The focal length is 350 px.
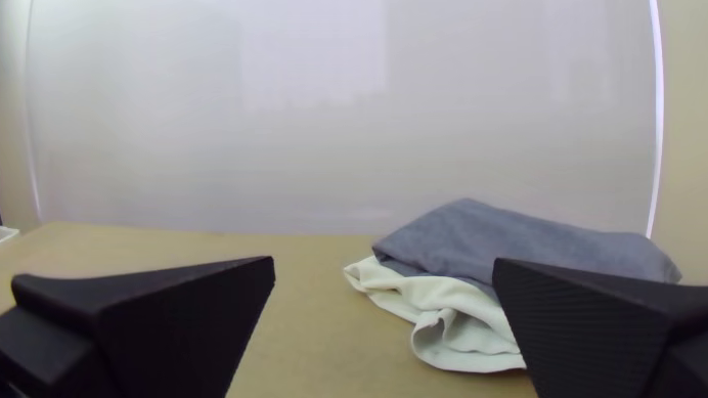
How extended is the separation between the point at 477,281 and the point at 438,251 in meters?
0.070

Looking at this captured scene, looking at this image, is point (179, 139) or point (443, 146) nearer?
point (443, 146)

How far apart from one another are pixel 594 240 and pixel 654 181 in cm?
52.1

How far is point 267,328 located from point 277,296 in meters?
0.067

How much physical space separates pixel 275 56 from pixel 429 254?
488 mm

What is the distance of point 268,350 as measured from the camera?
29.9 cm

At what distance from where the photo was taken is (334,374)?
0.873 ft

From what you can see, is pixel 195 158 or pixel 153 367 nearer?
pixel 153 367

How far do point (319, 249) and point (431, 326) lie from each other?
282 millimetres

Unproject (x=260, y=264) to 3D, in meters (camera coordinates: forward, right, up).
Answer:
(0.099, -0.027, -0.019)

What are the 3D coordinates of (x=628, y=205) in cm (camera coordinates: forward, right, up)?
(59.6, 59.4, -2.4)

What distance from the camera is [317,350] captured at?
0.298m

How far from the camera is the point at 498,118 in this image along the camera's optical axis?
0.598 m

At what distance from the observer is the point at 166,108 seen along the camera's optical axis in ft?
2.307

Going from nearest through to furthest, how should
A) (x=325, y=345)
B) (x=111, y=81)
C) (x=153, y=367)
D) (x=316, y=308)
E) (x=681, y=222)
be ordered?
(x=153, y=367) < (x=325, y=345) < (x=316, y=308) < (x=681, y=222) < (x=111, y=81)

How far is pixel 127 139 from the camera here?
74.5 centimetres

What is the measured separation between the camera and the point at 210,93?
67.5cm

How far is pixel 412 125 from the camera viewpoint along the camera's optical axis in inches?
24.67

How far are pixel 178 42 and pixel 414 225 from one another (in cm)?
64.6

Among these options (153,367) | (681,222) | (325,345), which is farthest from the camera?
(681,222)

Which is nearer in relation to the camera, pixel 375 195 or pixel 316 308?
pixel 316 308

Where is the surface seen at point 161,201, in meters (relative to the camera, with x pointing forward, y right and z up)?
(0.766, -0.471, -0.011)

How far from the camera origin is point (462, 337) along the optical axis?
267mm
